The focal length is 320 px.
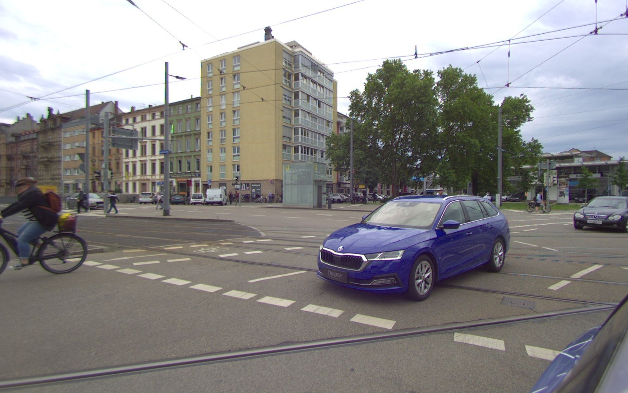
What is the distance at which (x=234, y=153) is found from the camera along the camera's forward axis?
5131 centimetres

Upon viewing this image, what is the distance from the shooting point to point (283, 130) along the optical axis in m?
48.4

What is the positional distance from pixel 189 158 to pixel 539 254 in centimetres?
5491

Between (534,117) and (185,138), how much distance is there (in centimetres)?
5778

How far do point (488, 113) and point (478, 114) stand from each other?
9.07ft

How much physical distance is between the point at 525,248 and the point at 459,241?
204 inches

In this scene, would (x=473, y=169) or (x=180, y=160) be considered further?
(x=180, y=160)

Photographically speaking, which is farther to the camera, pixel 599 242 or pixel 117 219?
pixel 117 219

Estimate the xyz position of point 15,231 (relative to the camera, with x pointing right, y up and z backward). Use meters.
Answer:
(-5.02, -0.63, -5.54)

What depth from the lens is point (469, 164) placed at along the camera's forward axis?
4562 cm

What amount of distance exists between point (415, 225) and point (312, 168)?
82.3 feet

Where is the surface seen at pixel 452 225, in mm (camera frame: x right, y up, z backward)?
(2239, -498, -5111)

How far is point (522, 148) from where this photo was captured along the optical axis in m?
50.2

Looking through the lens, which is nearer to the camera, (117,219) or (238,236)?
(238,236)

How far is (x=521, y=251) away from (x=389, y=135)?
35.4m

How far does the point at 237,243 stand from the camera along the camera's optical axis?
9.95m

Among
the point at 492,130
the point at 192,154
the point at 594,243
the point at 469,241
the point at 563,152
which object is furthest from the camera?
the point at 563,152

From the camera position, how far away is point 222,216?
66.6 ft

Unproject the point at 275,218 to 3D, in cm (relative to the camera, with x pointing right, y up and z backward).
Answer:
(-202, -146, -1933)

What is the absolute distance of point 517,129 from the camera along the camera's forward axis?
1811 inches

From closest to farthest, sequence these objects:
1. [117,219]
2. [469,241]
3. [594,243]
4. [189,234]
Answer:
1. [469,241]
2. [594,243]
3. [189,234]
4. [117,219]

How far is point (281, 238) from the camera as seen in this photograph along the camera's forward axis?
11.1 meters

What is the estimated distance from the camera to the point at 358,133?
46.2 m
